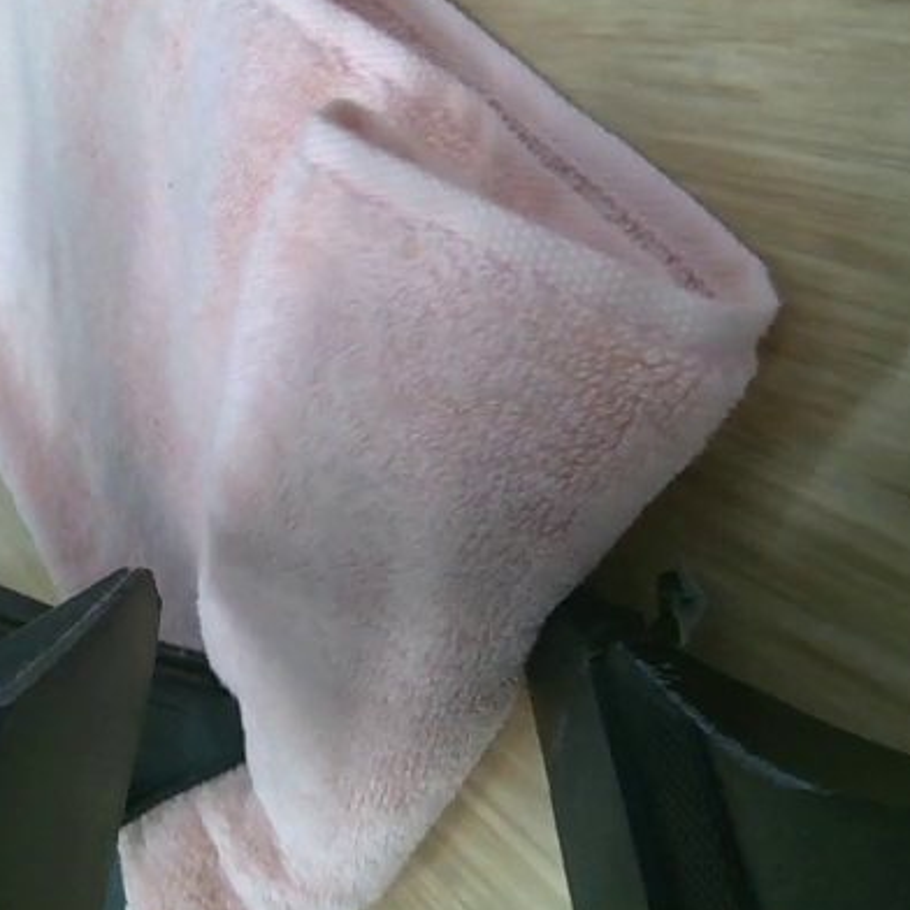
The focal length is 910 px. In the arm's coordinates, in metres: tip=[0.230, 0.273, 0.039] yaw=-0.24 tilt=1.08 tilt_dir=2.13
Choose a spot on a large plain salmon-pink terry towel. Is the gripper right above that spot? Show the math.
Large plain salmon-pink terry towel: at (333, 335)
Going straight down, the gripper lands at: (340, 599)
Gap right in the image ≈ 0.001 m
Gap up in the image ≈ 0.043 m
Image right, in the arm's axes = (cos(yaw), sin(yaw)) = (cos(-0.24), sin(-0.24)) = (0.971, -0.238)
Image up, in the arm's axes = (-sin(yaw), cos(yaw)) = (0.238, 0.971)
Move = gap right × image right + gap up × image up = 0.001 × (0.971, -0.238) + 0.043 × (0.238, 0.971) = (0.011, 0.042) m
New position = tip + move = (0.230, 0.273) + (0.011, 0.042) = (0.241, 0.315) m
Length of the move = √(0.011² + 0.042²) = 0.043 m
Lined up (within 0.02 m)? 0.043 ≥ 0.02, so no
